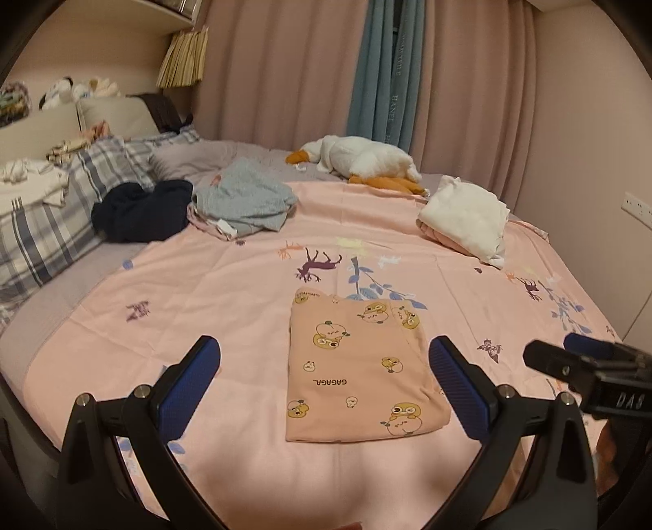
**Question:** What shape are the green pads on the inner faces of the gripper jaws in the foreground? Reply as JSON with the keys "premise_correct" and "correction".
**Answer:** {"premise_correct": false, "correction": "The pads on the gripper jaws are dark blue, not green; they are long and narrow."}

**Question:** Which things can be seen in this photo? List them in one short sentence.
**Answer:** In view are a bed with a printed bedspread, pillows, plaid bedding, several garments, plush toys, curtains, a wall socket and gripper jaws.

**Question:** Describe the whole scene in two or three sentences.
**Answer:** A bed with a pink printed bedspread has several garments lying on it, including a folded peach one in the middle, along with a white plush goose near the back. Plaid bedding and pillows are on the left, and pink and blue curtains hang behind the bed. Dark gripper jaws with blue pads reach in from the bottom of the view.

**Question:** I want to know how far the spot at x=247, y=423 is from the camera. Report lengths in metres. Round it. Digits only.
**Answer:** 0.22

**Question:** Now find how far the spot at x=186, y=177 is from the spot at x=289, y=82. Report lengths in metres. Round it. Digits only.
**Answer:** 0.93

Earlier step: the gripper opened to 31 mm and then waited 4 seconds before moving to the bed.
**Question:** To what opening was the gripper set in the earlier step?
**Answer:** The gripper was opened to 31 mm.

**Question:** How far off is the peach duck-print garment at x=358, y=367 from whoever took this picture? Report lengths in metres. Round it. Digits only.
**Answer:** 0.27

